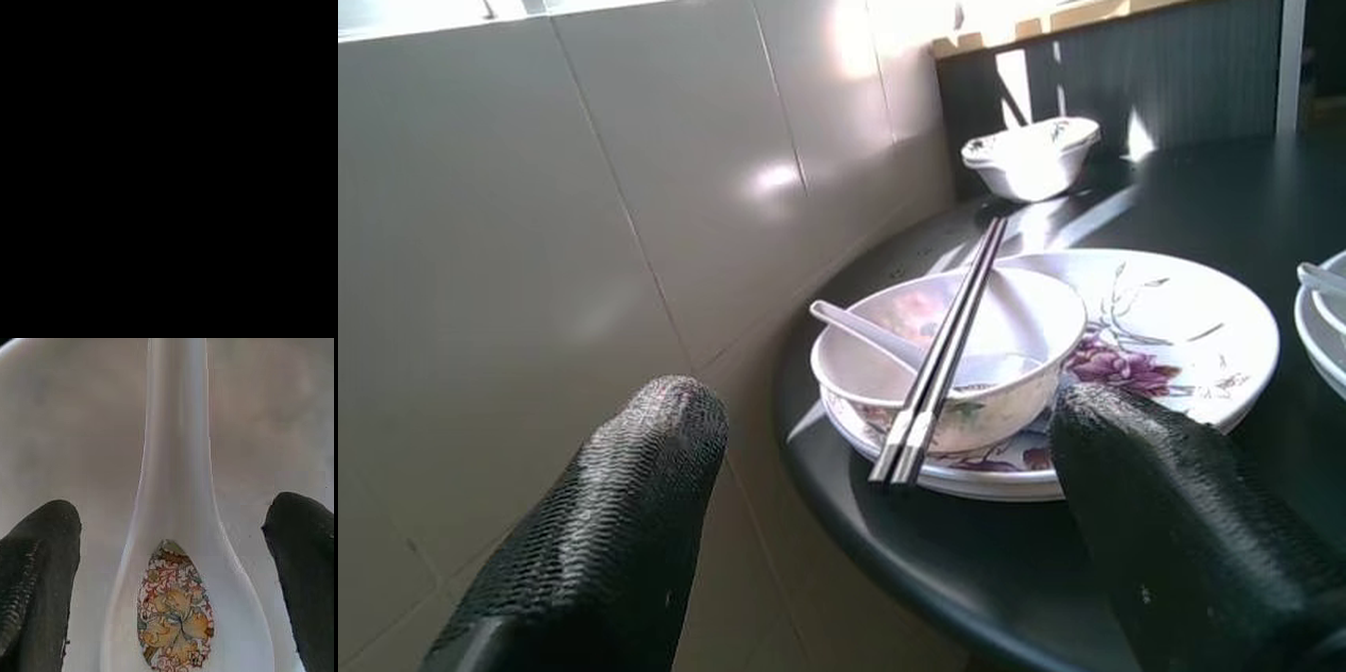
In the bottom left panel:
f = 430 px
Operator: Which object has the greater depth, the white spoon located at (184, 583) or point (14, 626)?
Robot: the white spoon located at (184, 583)
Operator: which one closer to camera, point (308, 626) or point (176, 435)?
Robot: point (308, 626)
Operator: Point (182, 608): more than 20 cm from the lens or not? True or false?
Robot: false
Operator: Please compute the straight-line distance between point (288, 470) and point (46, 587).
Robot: 9.0 cm
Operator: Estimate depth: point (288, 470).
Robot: 13.6 cm
